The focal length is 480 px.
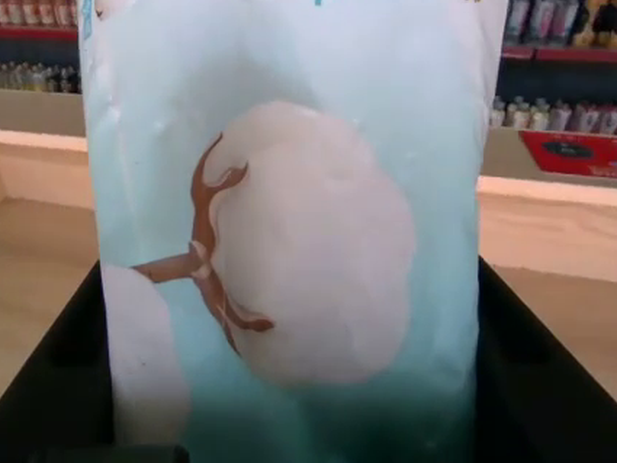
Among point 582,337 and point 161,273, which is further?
point 582,337

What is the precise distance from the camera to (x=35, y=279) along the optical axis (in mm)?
524

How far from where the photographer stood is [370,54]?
0.246ft

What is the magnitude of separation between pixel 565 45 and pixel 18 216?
1770 mm

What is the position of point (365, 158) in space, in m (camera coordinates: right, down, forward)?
(0.009, -0.012, 0.079)

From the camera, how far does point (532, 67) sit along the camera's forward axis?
6.191ft

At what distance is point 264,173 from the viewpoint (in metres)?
0.08

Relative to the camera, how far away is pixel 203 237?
0.255 ft

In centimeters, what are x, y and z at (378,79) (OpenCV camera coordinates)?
(1.1, -2.4, 7.7)

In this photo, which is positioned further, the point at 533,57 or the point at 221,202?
the point at 533,57

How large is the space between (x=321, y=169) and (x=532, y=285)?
541mm

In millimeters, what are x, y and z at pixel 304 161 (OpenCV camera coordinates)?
(-1, -11, 78)

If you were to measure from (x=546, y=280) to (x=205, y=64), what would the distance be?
56.7cm

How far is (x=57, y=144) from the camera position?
478 millimetres

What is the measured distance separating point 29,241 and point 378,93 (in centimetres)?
62.8

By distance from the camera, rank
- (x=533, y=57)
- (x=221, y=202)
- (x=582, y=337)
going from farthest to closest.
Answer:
(x=533, y=57) > (x=582, y=337) > (x=221, y=202)

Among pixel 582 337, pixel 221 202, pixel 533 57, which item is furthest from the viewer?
pixel 533 57

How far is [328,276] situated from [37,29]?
2.42 metres

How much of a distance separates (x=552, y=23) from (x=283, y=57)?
6.289 ft

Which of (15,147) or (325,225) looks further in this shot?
(15,147)

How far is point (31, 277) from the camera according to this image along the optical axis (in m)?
0.52

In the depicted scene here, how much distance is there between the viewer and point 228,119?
7.6cm

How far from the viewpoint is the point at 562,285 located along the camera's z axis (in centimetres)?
55.8
